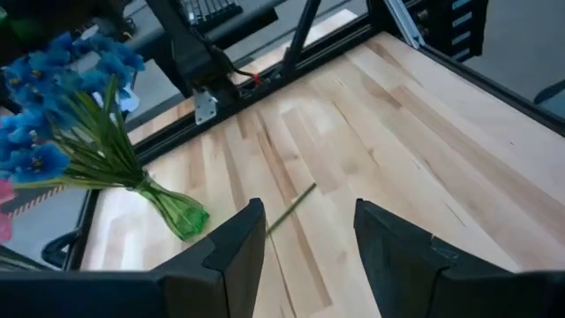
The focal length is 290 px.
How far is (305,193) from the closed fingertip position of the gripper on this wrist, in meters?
0.310

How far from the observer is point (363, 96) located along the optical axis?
500 mm

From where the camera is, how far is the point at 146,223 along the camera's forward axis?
0.516 metres

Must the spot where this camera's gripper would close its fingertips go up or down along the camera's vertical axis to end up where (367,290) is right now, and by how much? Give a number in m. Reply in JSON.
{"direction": "down", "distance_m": 0.119}

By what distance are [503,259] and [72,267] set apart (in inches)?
25.25

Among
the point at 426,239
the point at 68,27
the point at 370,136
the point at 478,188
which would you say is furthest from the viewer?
the point at 370,136

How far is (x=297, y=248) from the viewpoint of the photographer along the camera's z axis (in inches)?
14.49

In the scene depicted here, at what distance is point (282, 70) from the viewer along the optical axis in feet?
1.988

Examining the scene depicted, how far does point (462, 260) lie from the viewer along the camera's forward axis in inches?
2.45

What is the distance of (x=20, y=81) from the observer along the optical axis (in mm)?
253

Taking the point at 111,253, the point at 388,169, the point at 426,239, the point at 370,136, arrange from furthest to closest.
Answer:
the point at 111,253 > the point at 370,136 > the point at 388,169 > the point at 426,239

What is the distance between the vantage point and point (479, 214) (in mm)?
308

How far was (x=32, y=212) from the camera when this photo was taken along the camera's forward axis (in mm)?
2504

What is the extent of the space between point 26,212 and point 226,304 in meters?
3.419

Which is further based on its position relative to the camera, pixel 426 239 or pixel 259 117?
pixel 259 117

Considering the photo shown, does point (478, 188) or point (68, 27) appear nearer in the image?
point (68, 27)

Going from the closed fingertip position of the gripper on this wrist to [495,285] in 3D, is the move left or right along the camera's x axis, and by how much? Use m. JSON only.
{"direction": "right", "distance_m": 0.023}

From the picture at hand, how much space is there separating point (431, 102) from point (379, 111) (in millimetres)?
77

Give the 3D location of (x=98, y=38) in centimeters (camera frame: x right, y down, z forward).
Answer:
(-17.9, -11.8, 27.1)

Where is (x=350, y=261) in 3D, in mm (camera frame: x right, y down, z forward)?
(75, 117, 332)

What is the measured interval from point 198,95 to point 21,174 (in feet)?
1.668

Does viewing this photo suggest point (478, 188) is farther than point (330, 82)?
No

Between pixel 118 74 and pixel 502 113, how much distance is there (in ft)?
1.518

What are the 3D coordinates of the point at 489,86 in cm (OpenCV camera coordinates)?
(29.4, -10.8, 40.7)

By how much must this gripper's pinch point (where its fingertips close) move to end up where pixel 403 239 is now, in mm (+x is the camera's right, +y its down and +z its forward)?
(20, 1, -37)

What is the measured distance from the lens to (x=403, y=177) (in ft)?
1.218
